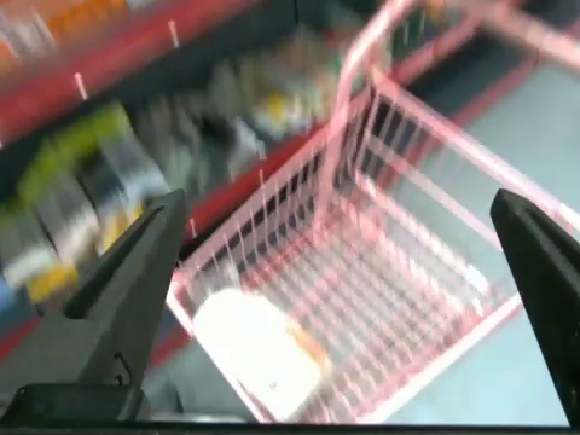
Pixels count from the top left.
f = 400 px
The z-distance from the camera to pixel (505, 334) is 1.081 metres.
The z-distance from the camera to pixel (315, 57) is 1.010 metres.
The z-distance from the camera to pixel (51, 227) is 0.874 metres.
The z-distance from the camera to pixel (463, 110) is 1.300 metres.
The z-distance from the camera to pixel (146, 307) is 0.095 metres.
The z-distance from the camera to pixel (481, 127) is 1.416 metres.
